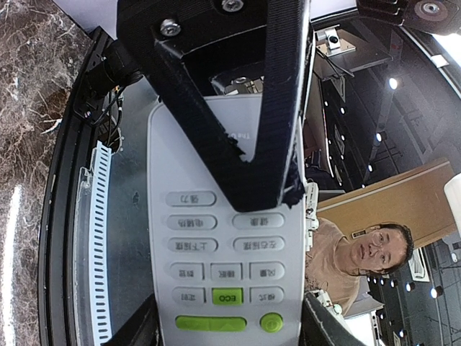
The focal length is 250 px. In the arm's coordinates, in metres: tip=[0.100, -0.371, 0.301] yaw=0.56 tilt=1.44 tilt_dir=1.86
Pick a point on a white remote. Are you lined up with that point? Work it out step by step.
White remote: pixel (227, 267)
Spot straight below the gripper: (2, 303)
Gap right in the image ≈ -0.024 m, after correcting for the viewing angle (in raw pixels, the point is right of the landing spot)
Gap up in the image ≈ 0.005 m
Image right, in the arm's axes = (cos(yaw), sin(yaw)) = (cos(0.56), sin(0.56)) = (0.847, 0.531)
Image up, in the arm's axes = (-sin(yaw), cos(yaw)) = (-0.531, 0.847)
Move = gap right · image right + gap up · image up = -0.024 · (0.847, 0.531) + 0.005 · (-0.531, 0.847) = (-0.023, -0.009) m
Target = tip + move = (0.100, -0.371) + (-0.023, -0.009) = (0.077, -0.380) m
Length of the move = √((-0.023)² + (-0.009)²) = 0.025 m
Lined up (within 0.02 m)? 0.025 ≥ 0.02, so no
